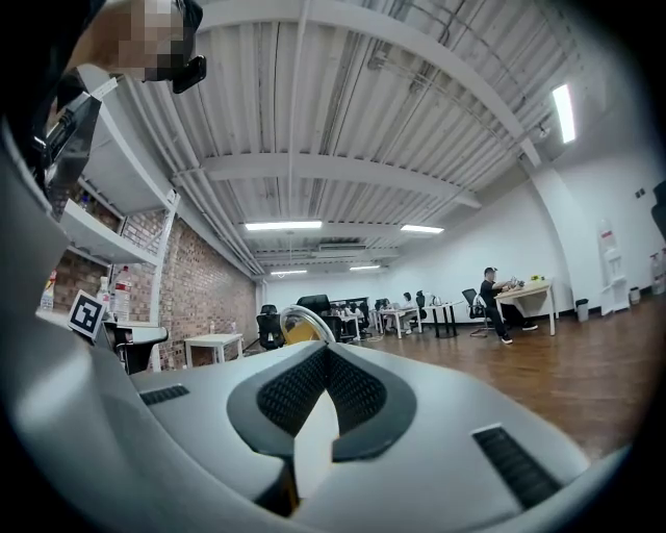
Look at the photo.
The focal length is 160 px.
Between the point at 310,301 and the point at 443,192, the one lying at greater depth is the point at 443,192.
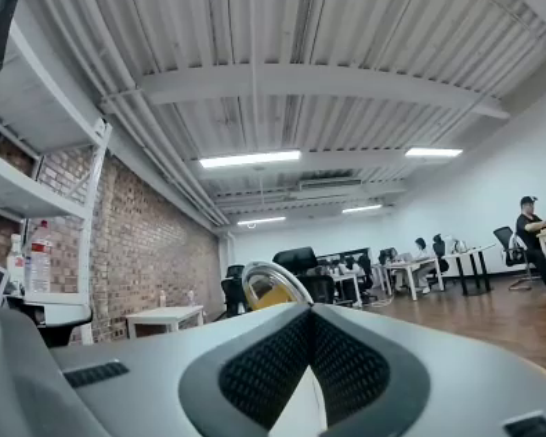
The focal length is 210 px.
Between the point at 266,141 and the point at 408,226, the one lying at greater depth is the point at 408,226.
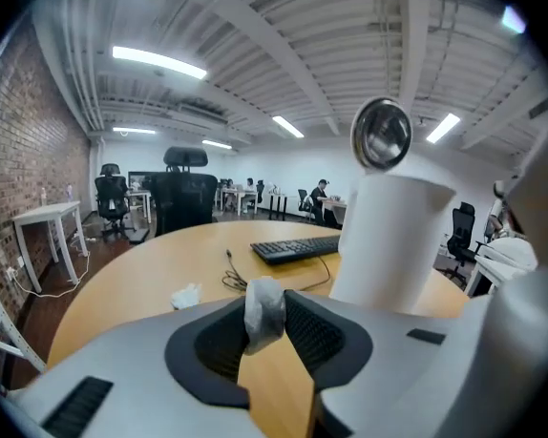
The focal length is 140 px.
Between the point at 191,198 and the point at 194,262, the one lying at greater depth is the point at 191,198.
